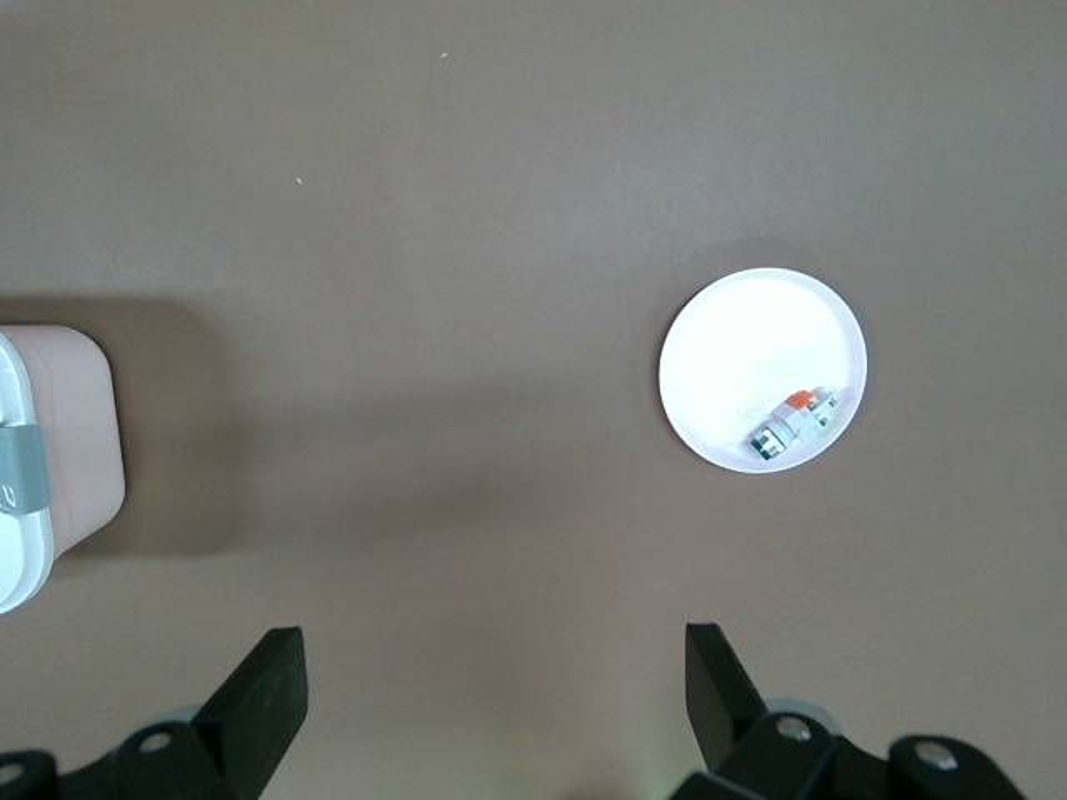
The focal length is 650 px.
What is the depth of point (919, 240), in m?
0.564
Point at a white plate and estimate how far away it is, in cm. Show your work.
Position in the image: (764, 334)
Edge pixels: (661, 370), (866, 370)
Apparent size = 866 − 661 = 205 px
Real size ≈ 18.2 cm
Depth = focal length × real size / apparent size = 650 × 18.2 / 205 = 57.7 cm
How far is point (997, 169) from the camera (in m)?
0.551
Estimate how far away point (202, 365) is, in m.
0.604
